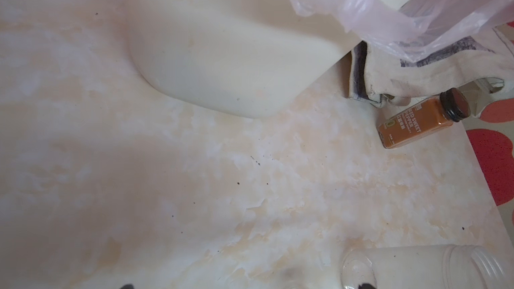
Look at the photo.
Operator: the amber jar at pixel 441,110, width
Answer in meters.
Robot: 0.043 meters
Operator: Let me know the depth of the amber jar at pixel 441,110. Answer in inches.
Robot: 11.9 inches
